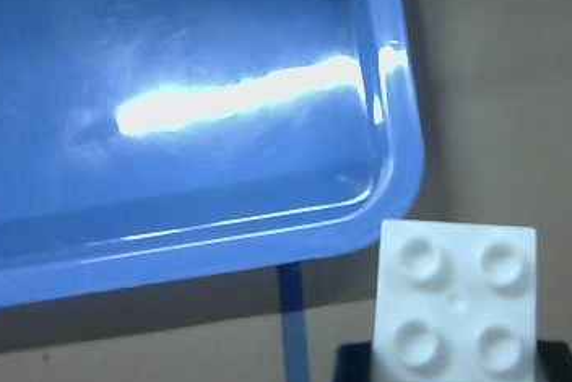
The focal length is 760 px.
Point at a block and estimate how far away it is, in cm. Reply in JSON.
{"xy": [455, 298], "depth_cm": 14.9}
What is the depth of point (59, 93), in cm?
35.9
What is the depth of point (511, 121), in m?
0.318
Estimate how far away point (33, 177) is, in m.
0.347
